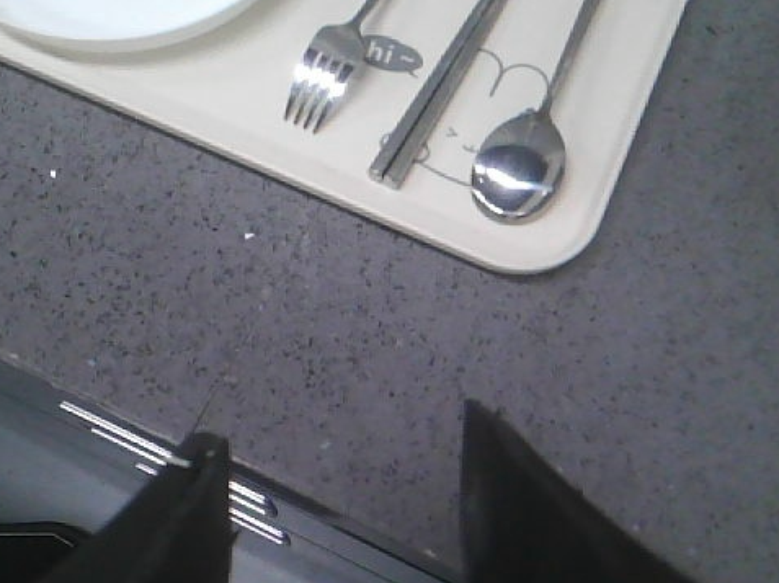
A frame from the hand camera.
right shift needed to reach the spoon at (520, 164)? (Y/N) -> Y.
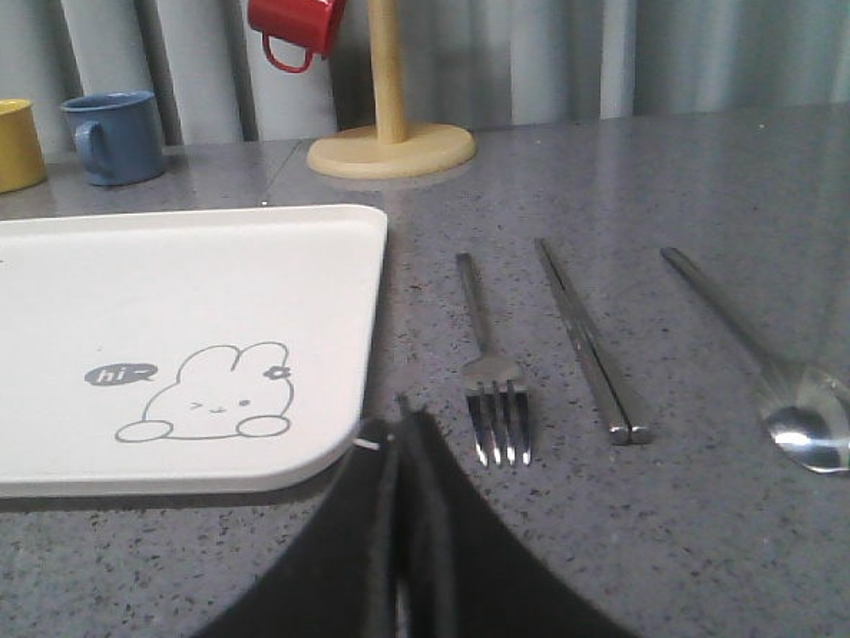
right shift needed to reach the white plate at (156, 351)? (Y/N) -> N.
